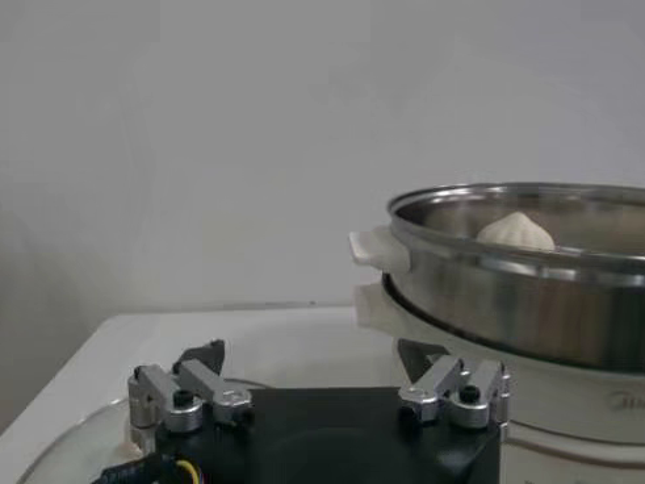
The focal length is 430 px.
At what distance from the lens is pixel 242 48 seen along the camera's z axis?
60.7cm

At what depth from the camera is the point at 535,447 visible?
0.302 metres

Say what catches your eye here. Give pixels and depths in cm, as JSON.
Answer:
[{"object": "baozi", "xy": [515, 234], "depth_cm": 44.5}, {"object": "steamer", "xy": [551, 290], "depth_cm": 26.9}]

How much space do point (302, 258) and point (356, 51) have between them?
318 millimetres

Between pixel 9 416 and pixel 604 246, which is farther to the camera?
pixel 9 416

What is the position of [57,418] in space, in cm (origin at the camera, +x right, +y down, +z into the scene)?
(-29.0, 19.3, 44.5)

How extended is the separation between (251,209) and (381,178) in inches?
8.17

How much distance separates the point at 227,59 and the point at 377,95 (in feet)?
0.730

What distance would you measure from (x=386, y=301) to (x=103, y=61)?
1.741 ft

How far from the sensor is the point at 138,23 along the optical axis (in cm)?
58.7

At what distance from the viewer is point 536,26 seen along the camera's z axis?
2.080ft

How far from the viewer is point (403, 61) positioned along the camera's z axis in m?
0.630

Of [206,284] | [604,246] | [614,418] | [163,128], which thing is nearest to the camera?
[614,418]

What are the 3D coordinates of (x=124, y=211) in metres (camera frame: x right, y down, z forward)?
(-0.314, -0.049, 0.659)

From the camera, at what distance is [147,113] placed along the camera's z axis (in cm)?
62.1

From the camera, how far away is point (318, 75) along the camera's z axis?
626 millimetres

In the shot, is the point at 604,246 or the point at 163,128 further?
the point at 163,128

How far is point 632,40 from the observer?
65.1 cm
